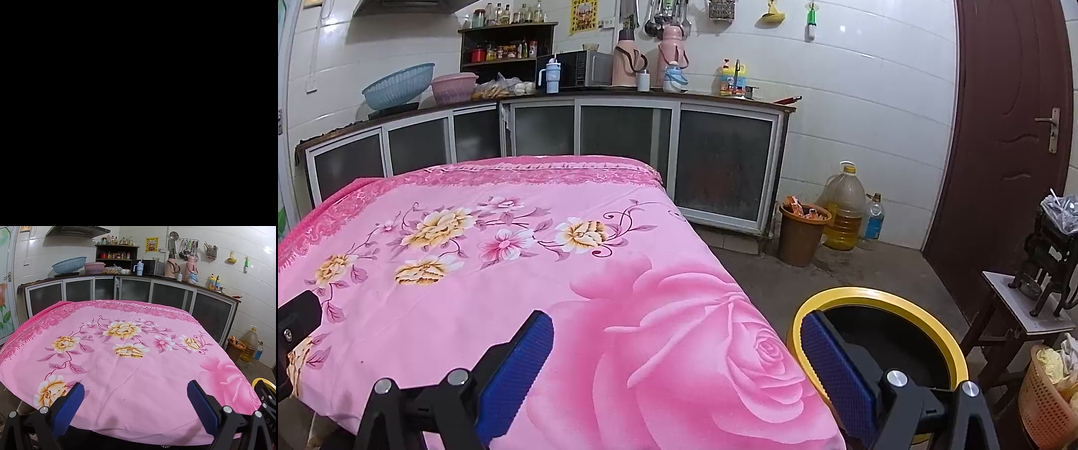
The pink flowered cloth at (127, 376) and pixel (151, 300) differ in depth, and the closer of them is the pink flowered cloth at (127, 376).
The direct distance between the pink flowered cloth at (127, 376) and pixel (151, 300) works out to 1.55 m.
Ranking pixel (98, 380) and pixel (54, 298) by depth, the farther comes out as pixel (54, 298).
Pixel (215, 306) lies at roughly 1.22 m from the camera.
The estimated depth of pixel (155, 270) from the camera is 1.74 m.
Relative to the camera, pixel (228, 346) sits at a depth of 1.28 m.
